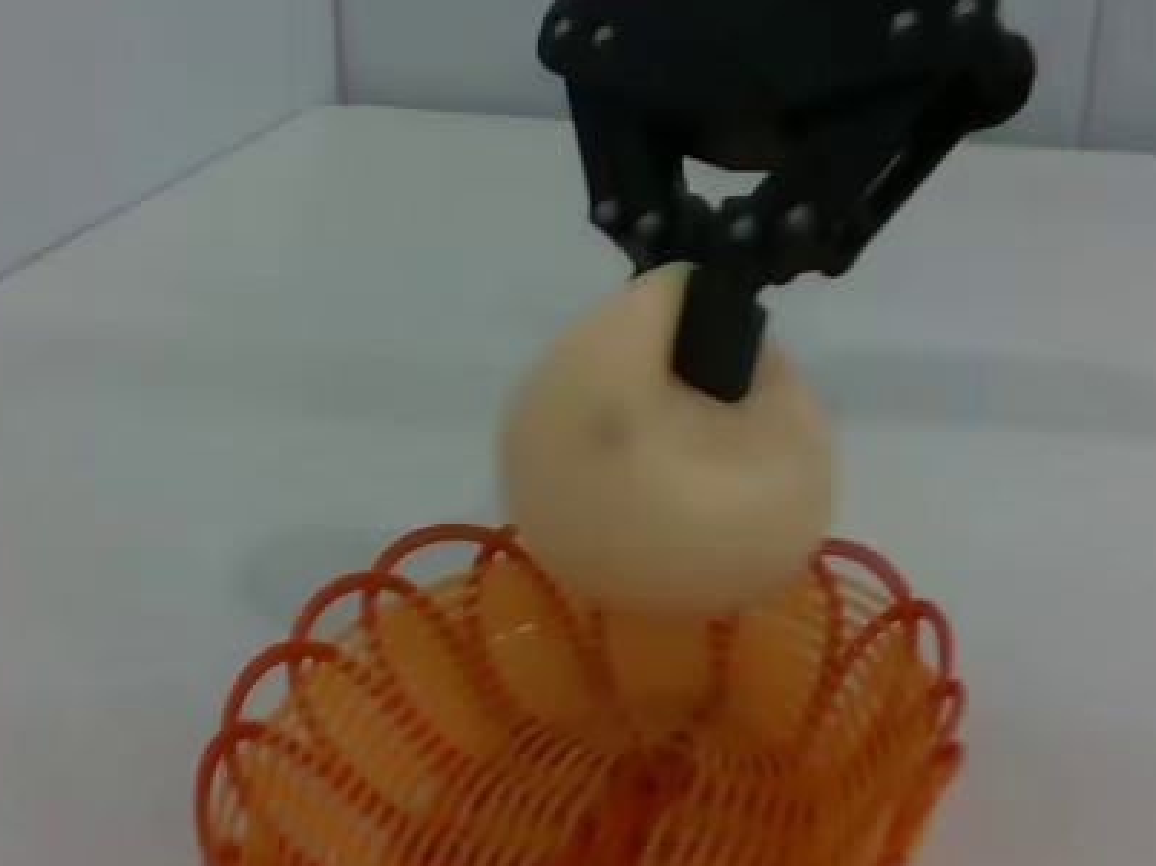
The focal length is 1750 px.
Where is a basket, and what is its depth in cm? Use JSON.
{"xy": [536, 844], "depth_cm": 34.7}
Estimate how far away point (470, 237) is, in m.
0.750
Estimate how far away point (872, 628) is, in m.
0.376
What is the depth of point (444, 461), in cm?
54.7
